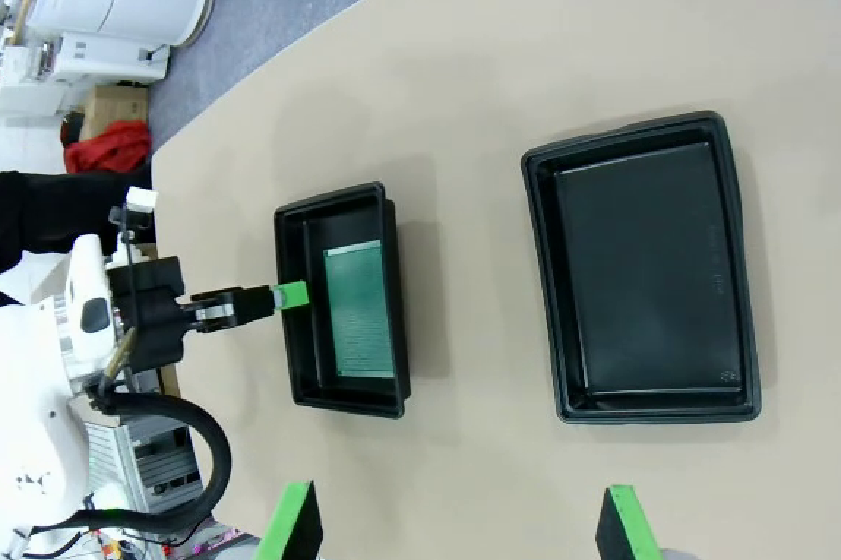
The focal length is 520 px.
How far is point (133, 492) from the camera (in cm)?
146.2
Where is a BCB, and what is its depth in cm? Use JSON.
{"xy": [354, 328], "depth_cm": 47.2}
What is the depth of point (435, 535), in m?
0.489
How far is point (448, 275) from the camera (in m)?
0.428
